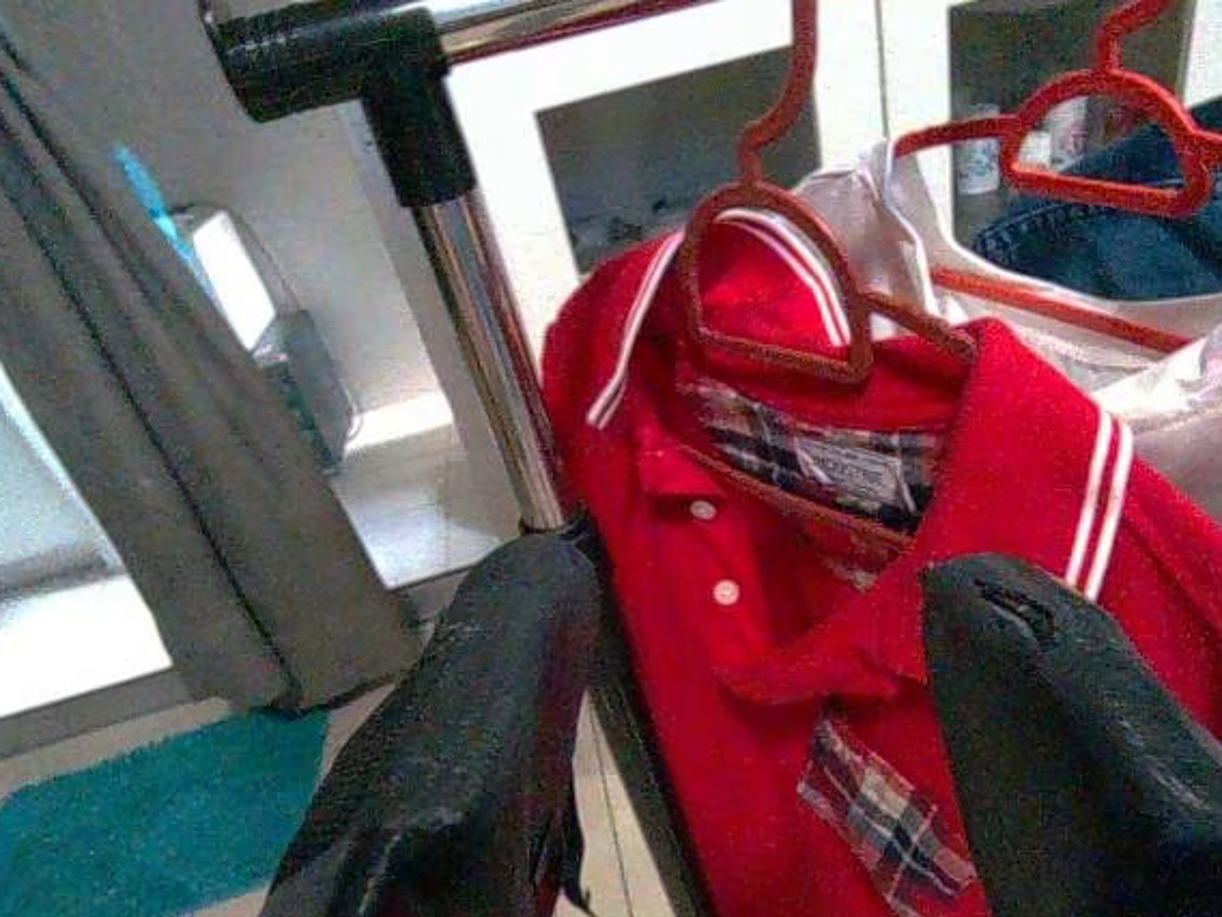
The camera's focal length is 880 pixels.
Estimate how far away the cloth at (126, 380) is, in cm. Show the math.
Real span ≈ 22.7 cm
Endpoints: (44, 429), (224, 324)
Apparent span = √((224 - 44)² + (429 - 324)²) = 208 px
Depth = focal length × real span / apparent span = 880 × 22.7 / 208 = 96.0 cm
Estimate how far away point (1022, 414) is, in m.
0.237
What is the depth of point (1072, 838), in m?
0.068
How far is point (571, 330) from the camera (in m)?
0.347
